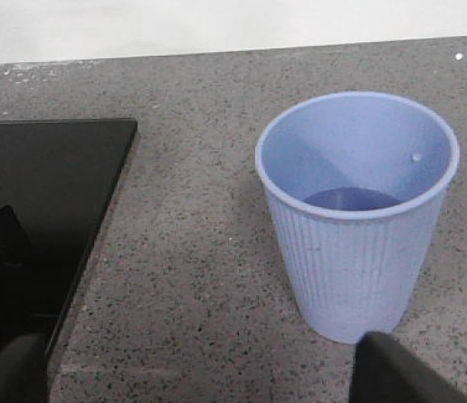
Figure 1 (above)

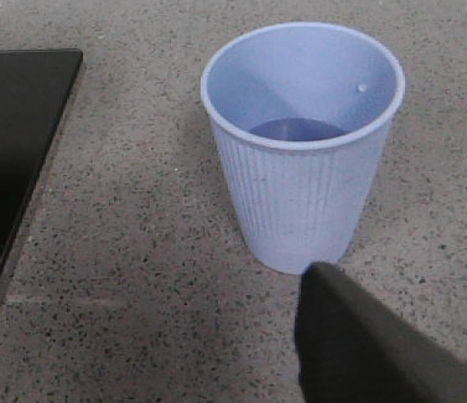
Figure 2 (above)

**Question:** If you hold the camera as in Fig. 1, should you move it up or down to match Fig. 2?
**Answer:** down

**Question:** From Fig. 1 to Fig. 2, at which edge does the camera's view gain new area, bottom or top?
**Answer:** bottom

